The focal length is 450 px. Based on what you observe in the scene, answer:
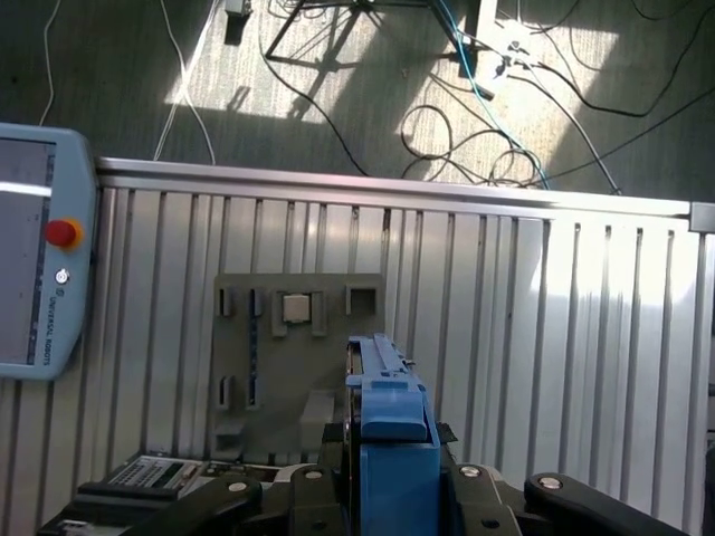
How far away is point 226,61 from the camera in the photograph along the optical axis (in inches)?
55.32

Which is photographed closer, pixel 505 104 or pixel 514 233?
pixel 514 233

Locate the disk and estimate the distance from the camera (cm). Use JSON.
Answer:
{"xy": [385, 385], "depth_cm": 14.2}

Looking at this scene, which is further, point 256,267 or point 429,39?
point 429,39

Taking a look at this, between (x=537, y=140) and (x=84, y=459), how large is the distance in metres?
1.433

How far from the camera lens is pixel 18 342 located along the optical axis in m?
0.512

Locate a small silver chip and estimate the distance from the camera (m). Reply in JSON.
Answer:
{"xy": [296, 307], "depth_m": 0.529}

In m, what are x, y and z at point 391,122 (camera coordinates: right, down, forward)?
(0.117, -0.479, 1.407)

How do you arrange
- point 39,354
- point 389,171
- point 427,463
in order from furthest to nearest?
1. point 389,171
2. point 39,354
3. point 427,463

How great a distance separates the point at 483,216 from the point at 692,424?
37.1cm

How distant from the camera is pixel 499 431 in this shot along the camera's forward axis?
21.54 inches

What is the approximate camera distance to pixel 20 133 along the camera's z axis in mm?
517

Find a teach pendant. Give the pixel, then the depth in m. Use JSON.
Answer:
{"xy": [28, 290], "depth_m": 0.513}

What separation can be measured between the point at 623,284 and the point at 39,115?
1.677 metres

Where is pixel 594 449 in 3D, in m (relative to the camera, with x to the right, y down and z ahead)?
(0.300, 0.220, 0.548)

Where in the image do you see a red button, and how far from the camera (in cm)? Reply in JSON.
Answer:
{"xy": [62, 233], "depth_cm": 49.4}

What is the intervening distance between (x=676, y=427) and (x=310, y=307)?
48.2 cm

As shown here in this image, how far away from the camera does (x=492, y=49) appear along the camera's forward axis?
54.10 inches

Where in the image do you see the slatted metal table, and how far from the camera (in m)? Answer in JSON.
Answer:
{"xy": [559, 336], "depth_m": 0.552}

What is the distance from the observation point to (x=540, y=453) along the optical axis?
0.547 metres

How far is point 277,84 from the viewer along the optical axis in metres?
1.405

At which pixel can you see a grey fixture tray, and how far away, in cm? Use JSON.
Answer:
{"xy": [263, 357], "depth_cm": 53.5}

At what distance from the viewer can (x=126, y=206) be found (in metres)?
0.549
